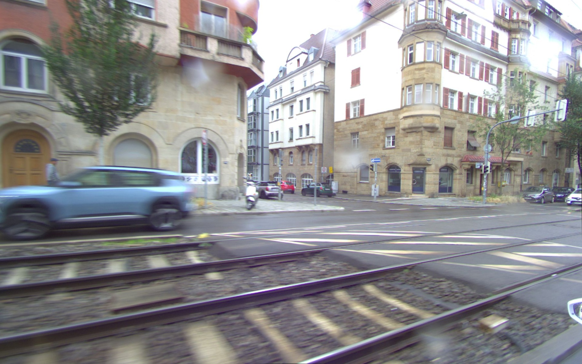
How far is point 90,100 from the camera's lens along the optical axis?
10.2m

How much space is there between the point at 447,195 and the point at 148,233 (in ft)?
82.9

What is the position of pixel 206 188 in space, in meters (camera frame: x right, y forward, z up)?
(-2.36, 8.15, -0.11)

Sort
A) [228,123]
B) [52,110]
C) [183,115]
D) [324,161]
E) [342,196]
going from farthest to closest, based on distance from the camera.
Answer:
1. [324,161]
2. [342,196]
3. [228,123]
4. [183,115]
5. [52,110]

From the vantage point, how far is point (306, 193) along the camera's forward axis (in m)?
31.8

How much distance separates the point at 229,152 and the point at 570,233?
46.3 ft

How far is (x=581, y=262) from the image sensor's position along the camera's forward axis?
5581 millimetres

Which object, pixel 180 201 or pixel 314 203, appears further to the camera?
pixel 314 203

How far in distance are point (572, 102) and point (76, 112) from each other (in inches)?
1798

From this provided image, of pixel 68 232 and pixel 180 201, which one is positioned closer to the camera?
pixel 68 232

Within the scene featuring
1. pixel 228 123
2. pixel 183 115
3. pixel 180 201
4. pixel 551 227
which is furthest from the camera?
pixel 228 123

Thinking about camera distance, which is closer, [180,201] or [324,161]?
[180,201]

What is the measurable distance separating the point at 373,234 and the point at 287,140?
36.6 meters

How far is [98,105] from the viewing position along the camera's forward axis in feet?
33.3

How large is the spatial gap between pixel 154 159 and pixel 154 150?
394 mm

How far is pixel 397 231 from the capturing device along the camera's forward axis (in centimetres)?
794

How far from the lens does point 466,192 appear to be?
2889 cm

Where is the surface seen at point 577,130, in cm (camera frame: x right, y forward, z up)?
(2963, 3109, 538)

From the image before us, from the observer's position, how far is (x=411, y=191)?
25.9 meters

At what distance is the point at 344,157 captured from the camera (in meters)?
32.7

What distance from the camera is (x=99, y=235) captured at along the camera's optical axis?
6.69 metres

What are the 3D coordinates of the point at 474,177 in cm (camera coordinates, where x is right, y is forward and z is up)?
(1765, 2908, 60)

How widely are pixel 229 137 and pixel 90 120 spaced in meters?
7.09
